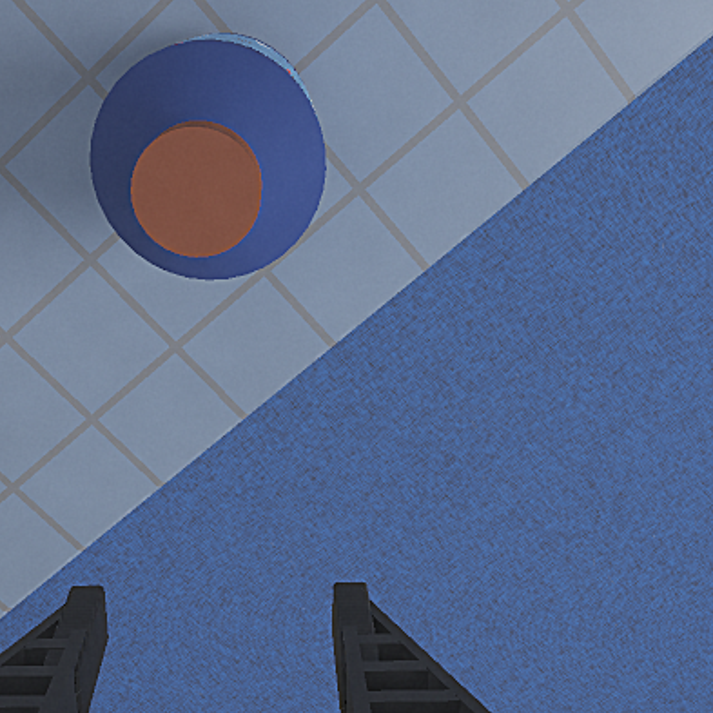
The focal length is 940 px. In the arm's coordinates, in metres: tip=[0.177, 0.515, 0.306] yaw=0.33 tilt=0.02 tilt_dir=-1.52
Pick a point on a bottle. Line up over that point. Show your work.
Bottle: pixel (207, 160)
Where the gripper would land: (251, 277)
Gap right in the image: about -0.005 m
Gap up in the image: about 0.064 m
Image right, in the arm's axes = (cos(yaw), sin(yaw)) = (cos(0.33), sin(0.33)) = (0.946, 0.324)
Image up, in the arm's axes = (-sin(yaw), cos(yaw)) = (-0.324, 0.946)
Move = gap right * image right + gap up * image up = -0.005 * (0.946, 0.324) + 0.064 * (-0.324, 0.946) = (-0.025, 0.059) m
New position = tip + move = (0.177, 0.515) + (-0.025, 0.059) = (0.152, 0.574) m
Distance to move = sqrt((-0.025)^2 + 0.059^2) = 0.064 m
Already lined up (within 0.02 m)? 0.064 >= 0.02, so no
